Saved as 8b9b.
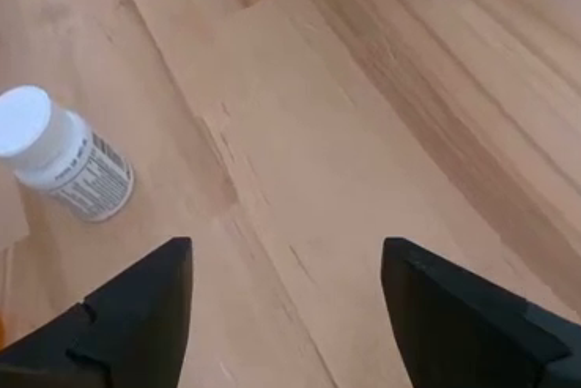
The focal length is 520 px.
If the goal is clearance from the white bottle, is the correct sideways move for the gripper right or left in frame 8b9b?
right
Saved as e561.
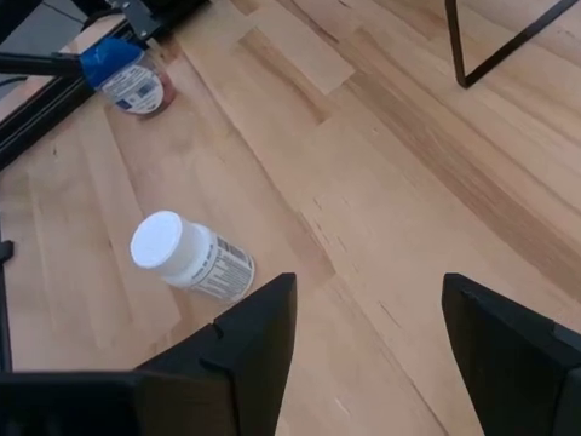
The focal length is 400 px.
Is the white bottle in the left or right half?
left
